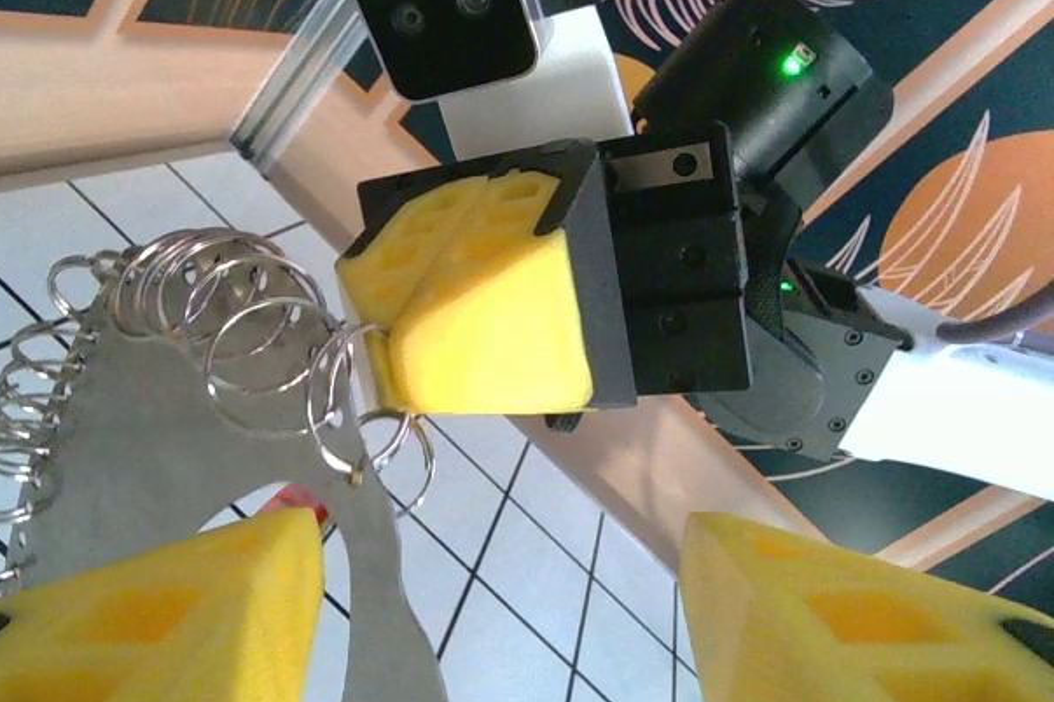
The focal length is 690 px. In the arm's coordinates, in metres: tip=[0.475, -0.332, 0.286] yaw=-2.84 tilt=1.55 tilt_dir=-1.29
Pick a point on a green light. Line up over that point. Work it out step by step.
Green light: pixel (790, 61)
Spot straight below the gripper: below the image
Gap right in the image ≈ 0.050 m
Gap up in the image ≈ 0.163 m
Image right, in the arm's axes = (cos(yaw), sin(yaw)) = (cos(-2.84), sin(-2.84)) = (-0.955, -0.297)
Image up, in the arm's axes = (-sin(yaw), cos(yaw)) = (0.297, -0.955)
Move = gap right * image right + gap up * image up = 0.050 * (-0.955, -0.297) + 0.163 * (0.297, -0.955) = (0.001, -0.171) m
New position = tip + move = (0.475, -0.332) + (0.001, -0.171) = (0.476, -0.503) m
Distance to move = sqrt(0.001^2 + (-0.171)^2) = 0.171 m
Lined up before moving (within 0.02 m)? 0.171 >= 0.02, so no
